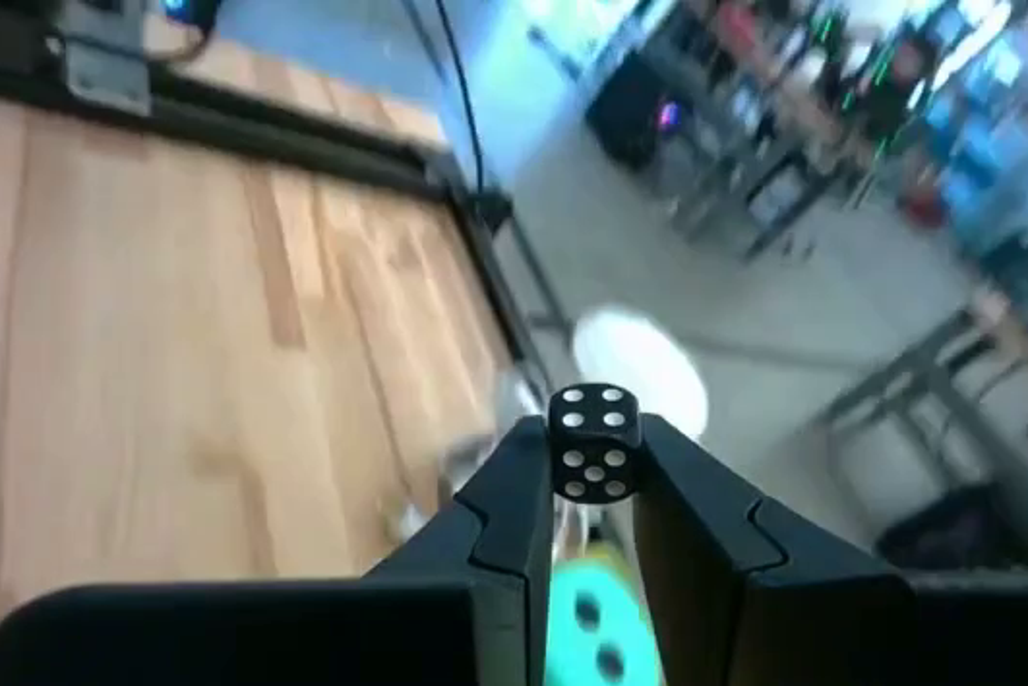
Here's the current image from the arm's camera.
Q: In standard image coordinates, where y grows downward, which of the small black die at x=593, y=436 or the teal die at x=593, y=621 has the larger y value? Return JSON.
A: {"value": "the teal die"}
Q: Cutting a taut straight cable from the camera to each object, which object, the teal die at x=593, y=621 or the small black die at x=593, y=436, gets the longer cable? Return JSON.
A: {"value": "the teal die"}
